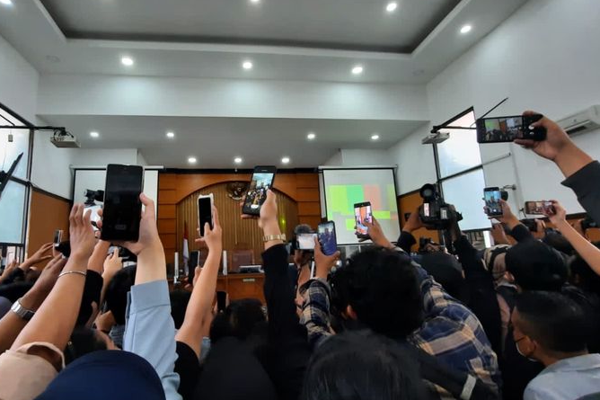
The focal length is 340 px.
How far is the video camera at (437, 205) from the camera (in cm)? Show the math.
Edge pixels: (423, 185), (457, 223)
Real size: about 30.6 cm
Size in pixels = sqrt((457 - 423)^2 + (223 - 185)^2) = 51 px
Distance = focal length * real size / size in pixels = 340 * 30.6 / 51 = 204.0 cm
